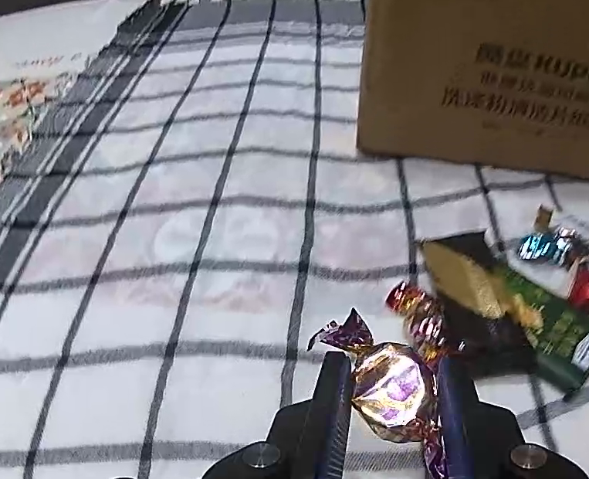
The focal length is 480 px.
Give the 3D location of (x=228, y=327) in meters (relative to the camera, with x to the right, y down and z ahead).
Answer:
(-0.033, 0.043, 0.232)

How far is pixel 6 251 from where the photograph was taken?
0.28 m

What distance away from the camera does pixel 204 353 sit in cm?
22.1

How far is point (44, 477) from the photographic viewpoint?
0.18 m

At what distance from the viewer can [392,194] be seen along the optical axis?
0.30m

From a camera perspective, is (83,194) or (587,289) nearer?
(587,289)

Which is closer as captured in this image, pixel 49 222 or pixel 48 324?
pixel 48 324

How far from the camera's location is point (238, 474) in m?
0.07

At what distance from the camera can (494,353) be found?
19.4 centimetres

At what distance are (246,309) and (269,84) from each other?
9.43 inches

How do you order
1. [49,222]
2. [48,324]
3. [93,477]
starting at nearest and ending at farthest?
[93,477] → [48,324] → [49,222]

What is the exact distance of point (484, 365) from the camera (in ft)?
0.65

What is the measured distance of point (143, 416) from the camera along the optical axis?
7.80 inches

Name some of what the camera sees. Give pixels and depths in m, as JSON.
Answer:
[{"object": "checked cloth", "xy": [130, 202], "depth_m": 0.302}]

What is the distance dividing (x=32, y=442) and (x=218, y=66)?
14.31 inches

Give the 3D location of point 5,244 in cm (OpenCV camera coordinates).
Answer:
(-19.8, 0.2, 27.9)

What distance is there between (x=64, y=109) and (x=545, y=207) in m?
0.41

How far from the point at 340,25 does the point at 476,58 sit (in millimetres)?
306
